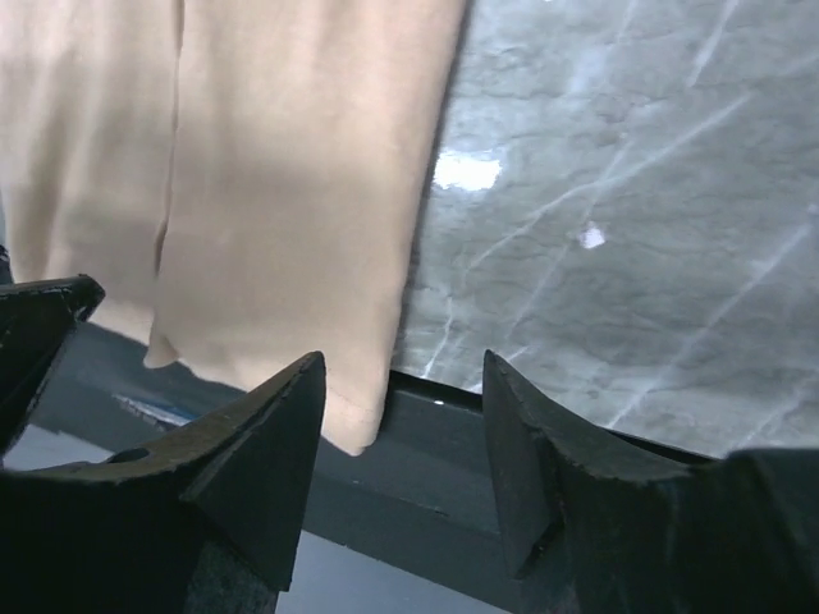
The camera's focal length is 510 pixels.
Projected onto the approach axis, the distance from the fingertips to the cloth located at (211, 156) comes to 10cm.
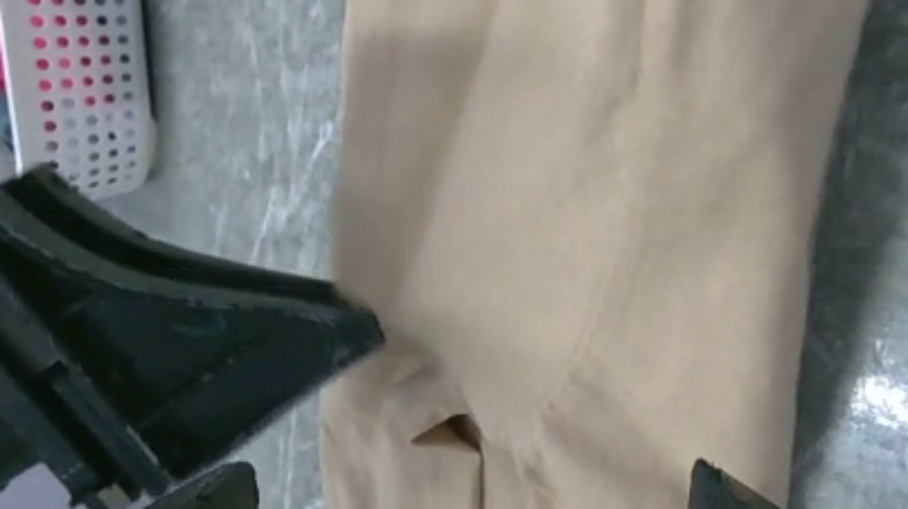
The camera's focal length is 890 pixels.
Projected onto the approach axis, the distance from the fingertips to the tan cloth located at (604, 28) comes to 11cm.
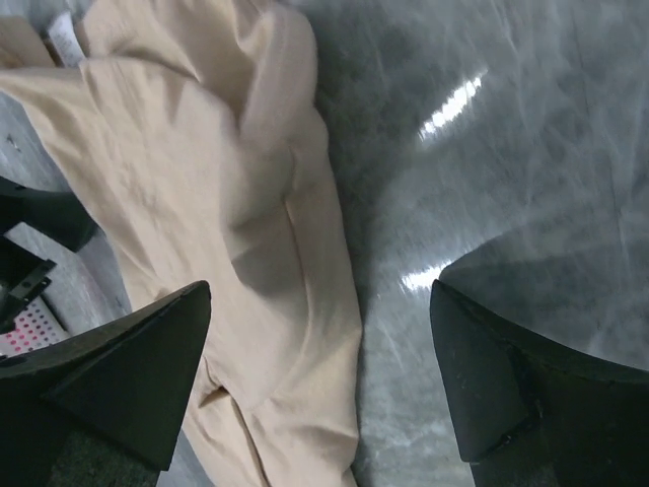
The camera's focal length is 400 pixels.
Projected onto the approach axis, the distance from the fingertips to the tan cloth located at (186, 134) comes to 6cm.
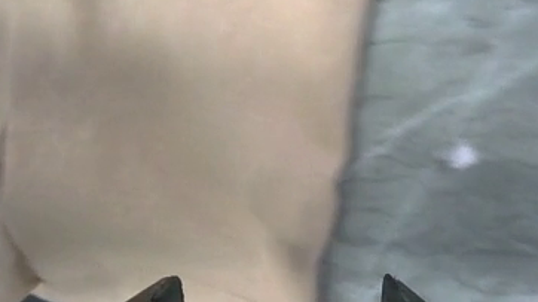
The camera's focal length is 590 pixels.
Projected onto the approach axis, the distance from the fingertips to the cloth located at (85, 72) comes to 7cm.
